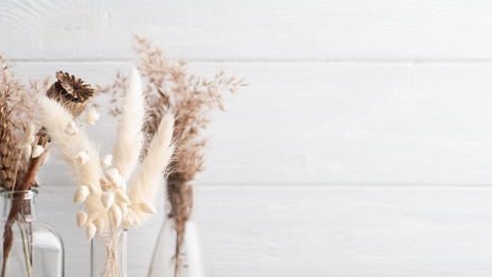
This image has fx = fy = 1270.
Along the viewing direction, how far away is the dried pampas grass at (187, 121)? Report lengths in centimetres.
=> 89.8 cm
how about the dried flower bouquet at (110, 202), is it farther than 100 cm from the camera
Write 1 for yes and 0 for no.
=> 0
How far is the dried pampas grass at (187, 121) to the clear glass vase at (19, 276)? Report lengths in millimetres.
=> 172 mm
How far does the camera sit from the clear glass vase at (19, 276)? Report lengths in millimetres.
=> 812 mm
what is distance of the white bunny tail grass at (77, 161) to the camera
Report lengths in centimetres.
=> 72.8 cm
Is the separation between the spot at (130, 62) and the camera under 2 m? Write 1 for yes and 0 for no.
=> 1
